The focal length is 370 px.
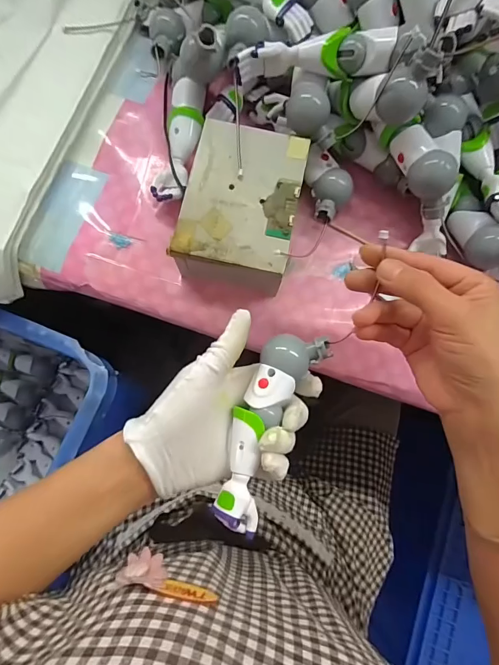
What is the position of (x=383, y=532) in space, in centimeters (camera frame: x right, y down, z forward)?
(17.7, 26.5, 48.8)

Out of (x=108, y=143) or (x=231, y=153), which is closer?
(x=231, y=153)

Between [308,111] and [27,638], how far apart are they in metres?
0.404

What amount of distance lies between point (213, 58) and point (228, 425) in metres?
0.302

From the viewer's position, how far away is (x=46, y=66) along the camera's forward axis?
363mm

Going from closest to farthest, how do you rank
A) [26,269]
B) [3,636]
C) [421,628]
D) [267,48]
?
1. [3,636]
2. [267,48]
3. [26,269]
4. [421,628]

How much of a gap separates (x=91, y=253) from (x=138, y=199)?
6.8cm

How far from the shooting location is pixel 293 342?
10.83 inches

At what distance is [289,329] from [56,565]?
249 millimetres

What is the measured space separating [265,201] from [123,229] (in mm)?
141

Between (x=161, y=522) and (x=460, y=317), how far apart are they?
1.180 feet

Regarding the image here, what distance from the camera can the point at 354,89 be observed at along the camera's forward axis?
30.9 cm

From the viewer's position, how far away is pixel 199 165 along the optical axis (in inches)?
12.03

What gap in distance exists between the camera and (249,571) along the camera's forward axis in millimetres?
294

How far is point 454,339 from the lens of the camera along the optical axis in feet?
0.705

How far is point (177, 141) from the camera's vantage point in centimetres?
34.5

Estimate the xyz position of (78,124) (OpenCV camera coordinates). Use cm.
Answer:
(-16.8, -20.4, 36.2)

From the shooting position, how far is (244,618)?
8.34 inches

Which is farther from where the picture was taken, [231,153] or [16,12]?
[16,12]

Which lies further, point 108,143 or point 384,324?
point 108,143

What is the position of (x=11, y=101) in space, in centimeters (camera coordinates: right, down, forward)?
(-22.7, -22.1, 35.3)

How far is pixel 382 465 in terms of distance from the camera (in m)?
0.535

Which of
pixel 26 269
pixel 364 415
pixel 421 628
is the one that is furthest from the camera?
pixel 421 628
